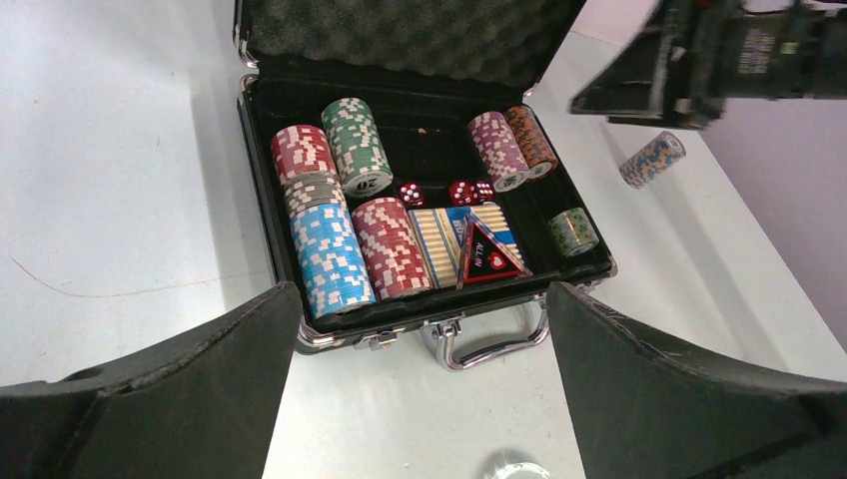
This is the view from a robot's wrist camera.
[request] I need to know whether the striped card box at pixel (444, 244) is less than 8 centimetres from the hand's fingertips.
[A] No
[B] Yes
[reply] A
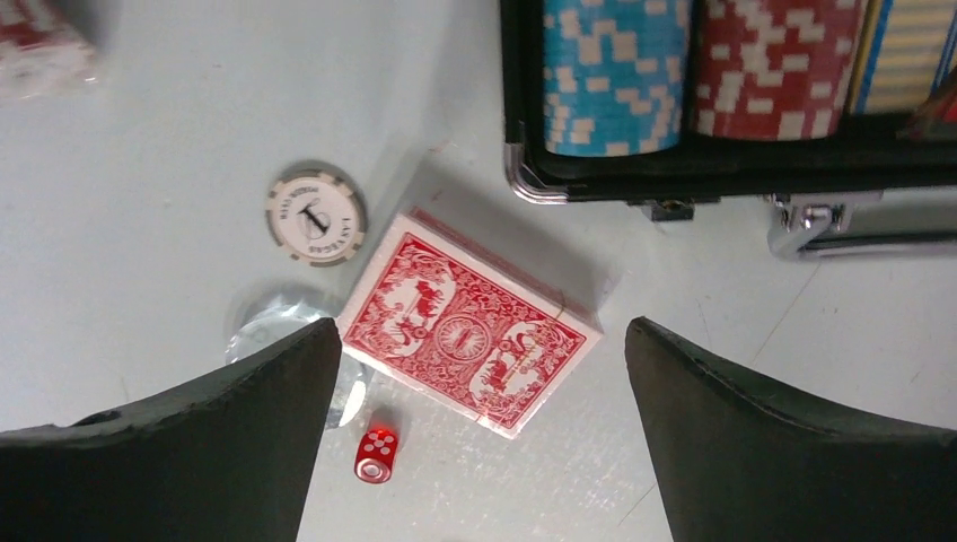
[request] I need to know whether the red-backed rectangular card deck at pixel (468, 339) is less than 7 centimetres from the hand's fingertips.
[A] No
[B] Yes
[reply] B
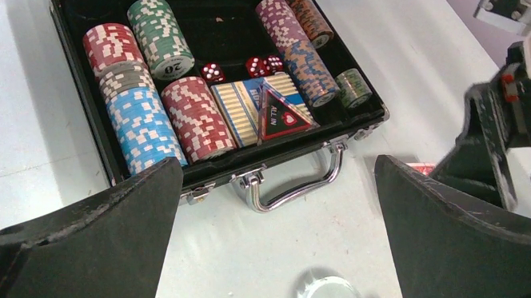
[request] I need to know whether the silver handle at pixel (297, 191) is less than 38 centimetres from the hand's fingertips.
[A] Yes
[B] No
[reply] A
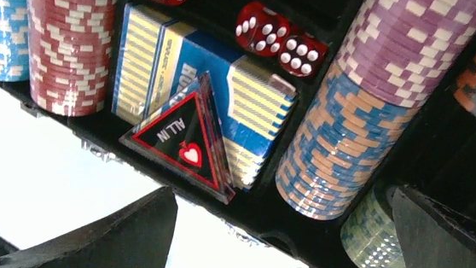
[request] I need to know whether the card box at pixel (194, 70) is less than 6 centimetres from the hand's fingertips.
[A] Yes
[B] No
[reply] B
